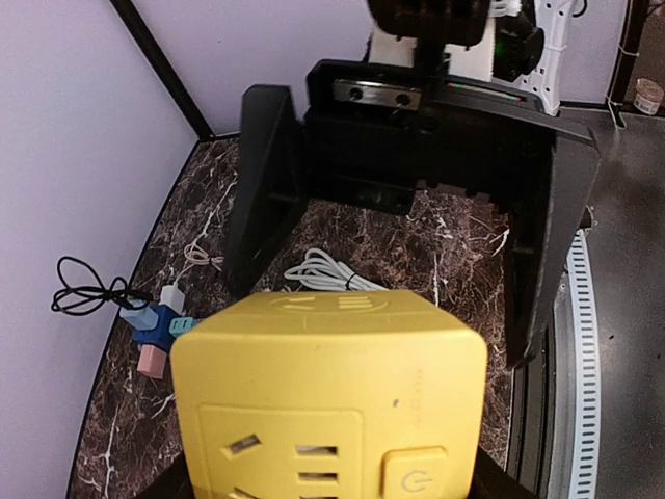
sensor-to-point at x=336, y=329 distance ... 6.3 centimeters
the point at x=129, y=390 camera distance ... 53.8 centimeters
the point at x=539, y=106 camera range ... 11.2 centimeters
